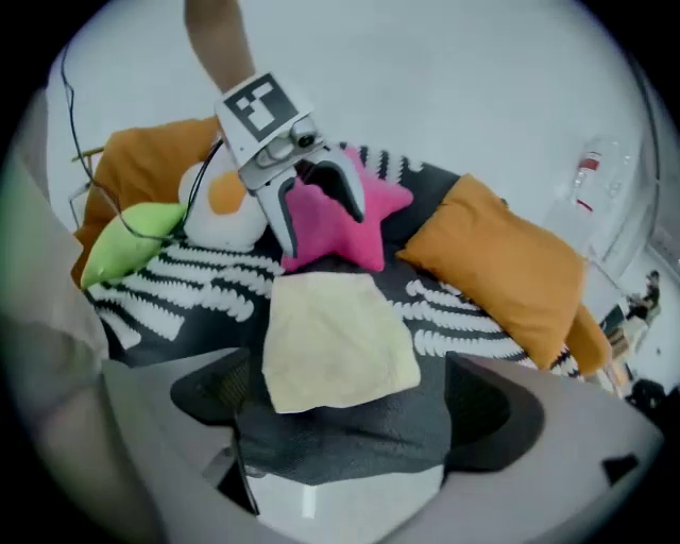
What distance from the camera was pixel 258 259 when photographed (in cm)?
36.3

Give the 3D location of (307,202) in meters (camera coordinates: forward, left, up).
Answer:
(0.325, 0.075, 0.149)

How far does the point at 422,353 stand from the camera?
24.6 centimetres

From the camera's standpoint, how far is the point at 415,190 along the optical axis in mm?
438

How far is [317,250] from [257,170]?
8.87 inches

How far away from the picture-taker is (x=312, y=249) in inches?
13.69

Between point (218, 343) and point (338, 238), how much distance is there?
0.958 ft

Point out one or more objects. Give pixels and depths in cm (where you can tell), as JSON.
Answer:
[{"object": "rug", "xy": [202, 282], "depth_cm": 27.1}, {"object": "star cushion", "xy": [356, 230], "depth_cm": 33.8}, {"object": "shorts", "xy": [334, 341]}, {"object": "orange cushion", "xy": [499, 266]}, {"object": "egg-shaped cushion", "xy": [230, 207], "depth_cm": 37.3}]

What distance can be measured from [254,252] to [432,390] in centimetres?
48.0

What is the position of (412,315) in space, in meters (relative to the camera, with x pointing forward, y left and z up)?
(0.306, -0.143, -0.088)

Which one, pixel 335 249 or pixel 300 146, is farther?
pixel 335 249

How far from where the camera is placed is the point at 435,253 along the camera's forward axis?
0.379 metres

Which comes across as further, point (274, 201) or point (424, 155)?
point (424, 155)

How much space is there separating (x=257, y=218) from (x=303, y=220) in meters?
0.168

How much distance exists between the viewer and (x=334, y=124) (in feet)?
1.318

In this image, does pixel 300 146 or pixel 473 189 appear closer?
pixel 300 146

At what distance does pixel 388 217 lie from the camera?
18.64 inches

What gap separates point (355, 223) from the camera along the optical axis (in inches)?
13.14
